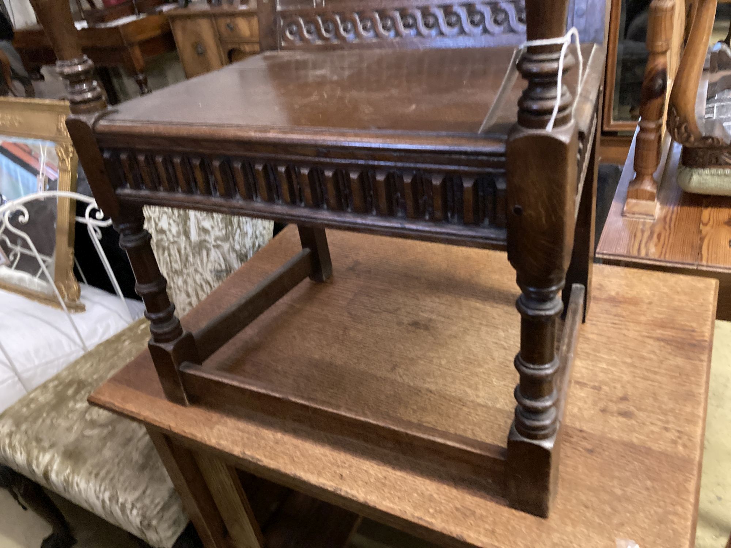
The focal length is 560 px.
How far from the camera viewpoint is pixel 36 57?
98.1 inches

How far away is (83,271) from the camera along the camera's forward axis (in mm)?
1727

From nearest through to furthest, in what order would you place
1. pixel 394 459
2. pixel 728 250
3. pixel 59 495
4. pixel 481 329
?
pixel 394 459 < pixel 481 329 < pixel 728 250 < pixel 59 495

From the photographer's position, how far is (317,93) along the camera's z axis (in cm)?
63

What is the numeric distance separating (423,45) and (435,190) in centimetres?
38

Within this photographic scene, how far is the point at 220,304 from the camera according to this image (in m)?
1.02

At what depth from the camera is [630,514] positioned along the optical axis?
579mm

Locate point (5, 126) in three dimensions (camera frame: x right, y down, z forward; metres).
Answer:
(-1.09, -0.45, 1.69)

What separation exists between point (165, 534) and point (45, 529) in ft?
2.09

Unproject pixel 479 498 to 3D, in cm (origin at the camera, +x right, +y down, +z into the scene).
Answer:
(13, 25, 62)

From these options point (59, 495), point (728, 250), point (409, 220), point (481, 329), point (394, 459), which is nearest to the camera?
point (409, 220)

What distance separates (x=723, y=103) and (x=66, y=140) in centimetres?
169

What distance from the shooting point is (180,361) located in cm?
78

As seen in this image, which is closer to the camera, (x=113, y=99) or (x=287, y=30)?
(x=287, y=30)

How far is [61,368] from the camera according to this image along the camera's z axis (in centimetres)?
142

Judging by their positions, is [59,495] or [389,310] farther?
[59,495]

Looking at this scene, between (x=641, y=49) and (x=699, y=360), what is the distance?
136 centimetres

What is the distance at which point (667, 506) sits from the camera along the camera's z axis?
58 centimetres

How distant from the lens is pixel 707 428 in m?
1.37

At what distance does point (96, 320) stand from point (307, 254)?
32.7 inches

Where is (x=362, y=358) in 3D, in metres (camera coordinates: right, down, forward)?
(-0.01, 0.13, 0.84)

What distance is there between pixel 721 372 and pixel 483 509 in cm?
124
